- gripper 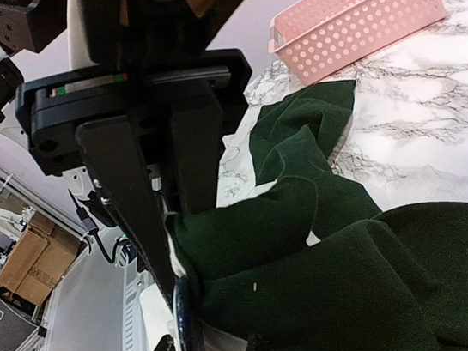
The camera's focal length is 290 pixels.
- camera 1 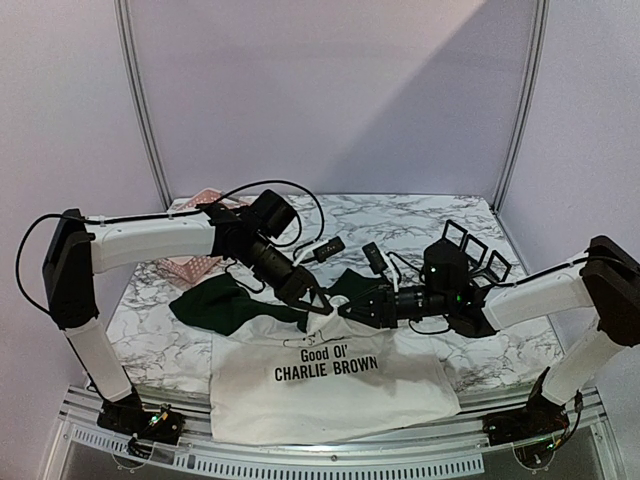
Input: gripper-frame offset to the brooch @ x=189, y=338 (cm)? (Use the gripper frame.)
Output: 0.6 centimetres to the left, then 1.5 centimetres up, then 0.8 centimetres back
